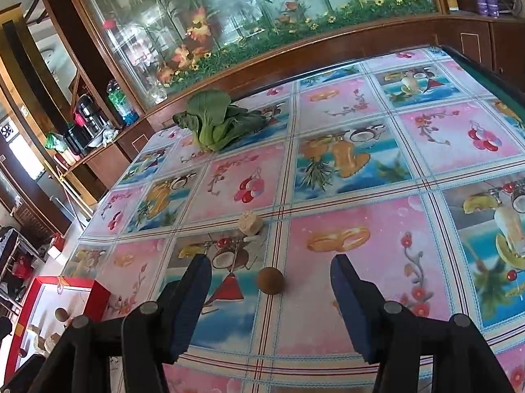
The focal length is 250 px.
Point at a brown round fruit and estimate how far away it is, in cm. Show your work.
Position in the image: (271, 281)
Edge pixels: (256, 281), (285, 281)
Size in pixels = 285 - 256 = 29 px
Physical size ≈ 2.2 cm
Distance = focal length * physical size / size in pixels = 250 * 2.2 / 29 = 19.0 cm
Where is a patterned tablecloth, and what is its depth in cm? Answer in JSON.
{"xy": [395, 171], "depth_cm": 22.7}
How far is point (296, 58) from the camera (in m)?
1.049
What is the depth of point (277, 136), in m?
0.370
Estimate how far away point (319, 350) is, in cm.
14.1
